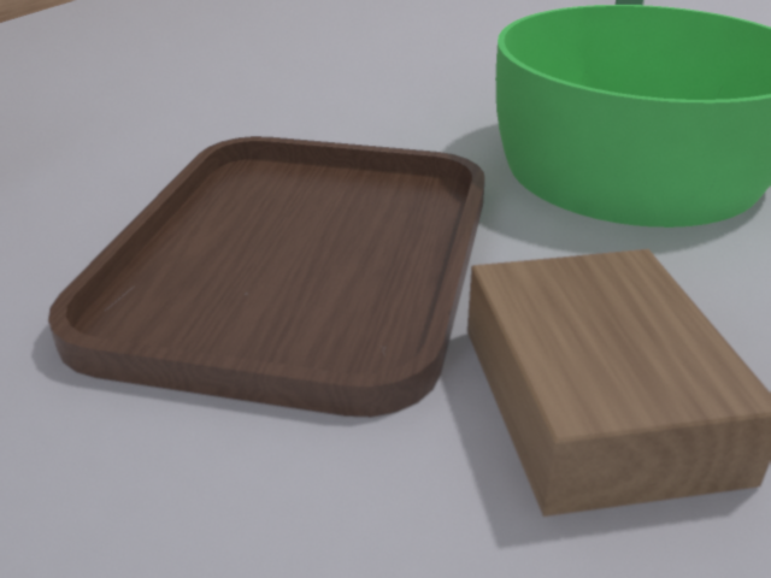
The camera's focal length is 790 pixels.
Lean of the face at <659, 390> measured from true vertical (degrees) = 90 degrees
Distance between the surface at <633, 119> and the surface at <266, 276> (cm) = 15 cm
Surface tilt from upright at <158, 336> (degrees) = 90 degrees
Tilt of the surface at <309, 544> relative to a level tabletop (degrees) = 0 degrees
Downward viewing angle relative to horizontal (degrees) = 34 degrees
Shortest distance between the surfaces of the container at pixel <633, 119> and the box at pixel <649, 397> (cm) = 6 cm
